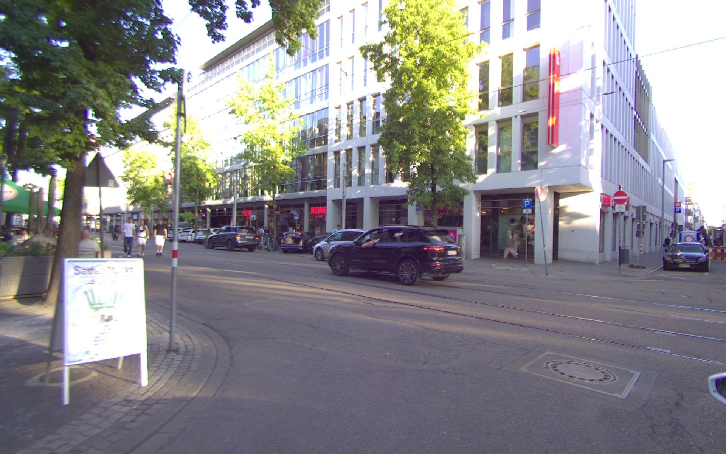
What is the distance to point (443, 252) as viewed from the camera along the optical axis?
409 inches

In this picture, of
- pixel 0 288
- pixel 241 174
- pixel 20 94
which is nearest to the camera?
pixel 20 94

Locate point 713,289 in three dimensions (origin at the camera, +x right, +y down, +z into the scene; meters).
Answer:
(10.18, 1.68, 10.88)

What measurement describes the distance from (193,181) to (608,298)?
37.3 metres

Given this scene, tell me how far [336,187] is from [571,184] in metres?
16.2

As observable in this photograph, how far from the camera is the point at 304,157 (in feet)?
105

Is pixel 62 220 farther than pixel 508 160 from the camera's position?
No

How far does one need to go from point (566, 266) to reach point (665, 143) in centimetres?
5141

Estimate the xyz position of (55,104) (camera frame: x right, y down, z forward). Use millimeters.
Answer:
(-5113, -1970, 6122)

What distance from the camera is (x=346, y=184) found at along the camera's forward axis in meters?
28.9

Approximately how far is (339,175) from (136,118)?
21.3 meters

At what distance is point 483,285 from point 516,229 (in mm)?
14227

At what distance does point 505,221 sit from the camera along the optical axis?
23.7m

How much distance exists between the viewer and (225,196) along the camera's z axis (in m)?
41.4

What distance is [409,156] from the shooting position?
1735 centimetres

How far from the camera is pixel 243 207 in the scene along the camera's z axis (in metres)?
45.6

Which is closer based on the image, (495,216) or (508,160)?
(508,160)

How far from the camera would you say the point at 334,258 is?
41.4 ft

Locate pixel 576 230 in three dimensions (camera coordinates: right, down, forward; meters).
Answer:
(11.73, 0.07, 20.78)

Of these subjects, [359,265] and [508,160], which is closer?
[359,265]

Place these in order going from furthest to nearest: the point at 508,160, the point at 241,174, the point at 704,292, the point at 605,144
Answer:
the point at 241,174
the point at 605,144
the point at 508,160
the point at 704,292

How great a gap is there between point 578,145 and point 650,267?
7377 millimetres

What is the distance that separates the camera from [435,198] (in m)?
19.0
